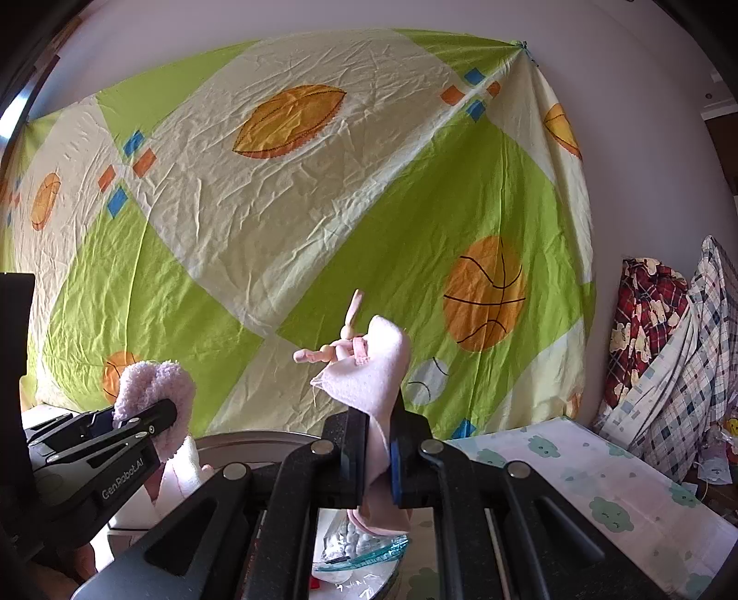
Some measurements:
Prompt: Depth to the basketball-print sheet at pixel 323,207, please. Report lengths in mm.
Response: The camera is 327 millimetres from the basketball-print sheet at pixel 323,207.

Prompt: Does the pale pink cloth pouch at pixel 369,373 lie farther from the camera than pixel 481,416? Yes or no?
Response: No

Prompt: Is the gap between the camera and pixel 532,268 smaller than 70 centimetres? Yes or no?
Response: Yes

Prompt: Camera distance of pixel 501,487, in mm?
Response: I'd estimate 65 millimetres.

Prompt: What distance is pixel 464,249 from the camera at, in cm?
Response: Close to 37.0 centimetres.

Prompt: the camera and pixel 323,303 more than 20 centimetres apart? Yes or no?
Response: Yes

